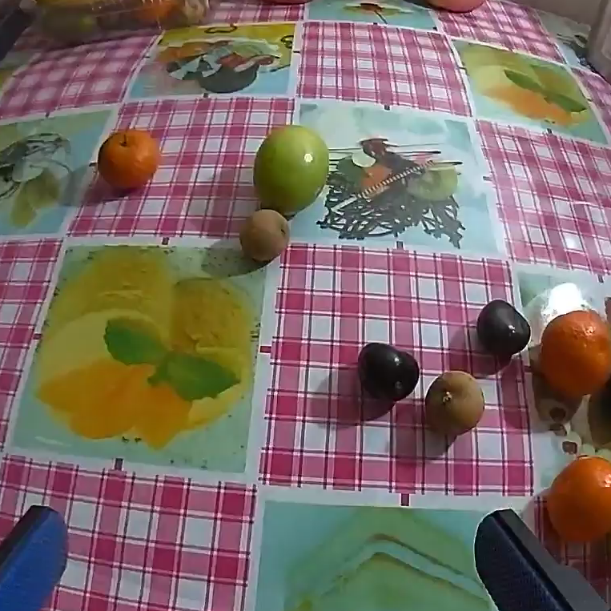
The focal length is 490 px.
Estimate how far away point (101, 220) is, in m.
0.260
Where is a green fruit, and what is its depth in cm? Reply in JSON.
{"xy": [291, 167], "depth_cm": 22.8}
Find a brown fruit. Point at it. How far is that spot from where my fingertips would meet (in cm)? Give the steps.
Where the fingertips would meet: pixel (266, 493), depth ≈ 13.1 cm
Brown fruit: pixel (263, 235), depth ≈ 22.9 cm
Ahead = object depth − fingertip depth = 22.9 − 13.1 = 9.8 cm
Right of the fingertips ≈ -0.2 cm
Down from the fingertips ≈ -9.7 cm
Distance = √(ahead² + right² + down²) = √(9.8² + (-0.2)² + (-9.7)²) = 13.8 cm
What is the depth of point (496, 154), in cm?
27.2
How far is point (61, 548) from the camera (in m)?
0.100
